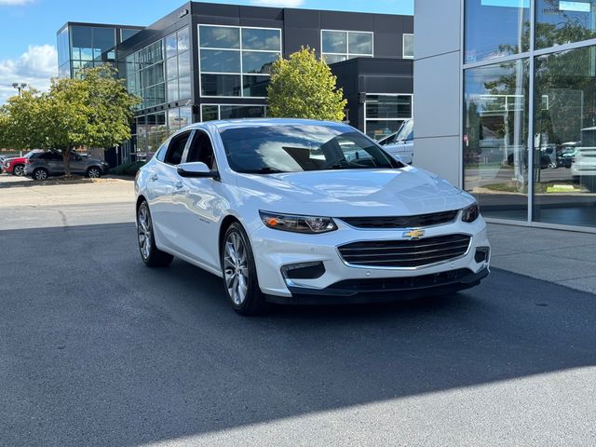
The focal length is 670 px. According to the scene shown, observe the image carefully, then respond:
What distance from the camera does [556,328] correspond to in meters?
5.31

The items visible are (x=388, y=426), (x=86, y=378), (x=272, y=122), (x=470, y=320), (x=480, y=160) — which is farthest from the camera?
(x=480, y=160)

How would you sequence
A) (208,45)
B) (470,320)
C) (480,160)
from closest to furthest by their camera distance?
(470,320) < (480,160) < (208,45)

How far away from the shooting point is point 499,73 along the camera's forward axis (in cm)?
1214

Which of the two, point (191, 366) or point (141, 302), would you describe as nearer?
point (191, 366)

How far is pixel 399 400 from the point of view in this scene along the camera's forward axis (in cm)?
390

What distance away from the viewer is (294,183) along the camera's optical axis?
559cm

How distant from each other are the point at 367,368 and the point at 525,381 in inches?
39.3

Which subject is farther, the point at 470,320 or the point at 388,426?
the point at 470,320

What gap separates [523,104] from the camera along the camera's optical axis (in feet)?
38.4

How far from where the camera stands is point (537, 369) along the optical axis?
4.38 metres

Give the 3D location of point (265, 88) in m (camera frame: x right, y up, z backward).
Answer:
(-1.58, 6.66, -32.75)

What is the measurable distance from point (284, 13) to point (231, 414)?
31.5m

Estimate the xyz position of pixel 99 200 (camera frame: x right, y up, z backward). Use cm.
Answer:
(-641, 74, -2147)

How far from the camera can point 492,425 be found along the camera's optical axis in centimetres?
355

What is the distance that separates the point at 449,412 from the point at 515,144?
9.07 meters

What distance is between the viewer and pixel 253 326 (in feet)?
17.8

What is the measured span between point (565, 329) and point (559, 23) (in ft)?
24.2

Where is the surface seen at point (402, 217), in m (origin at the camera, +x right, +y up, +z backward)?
(0.81, 0.05, -5.12)

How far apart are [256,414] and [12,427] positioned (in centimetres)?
133

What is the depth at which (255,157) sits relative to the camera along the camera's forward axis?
20.6 ft

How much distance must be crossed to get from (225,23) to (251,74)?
268 centimetres
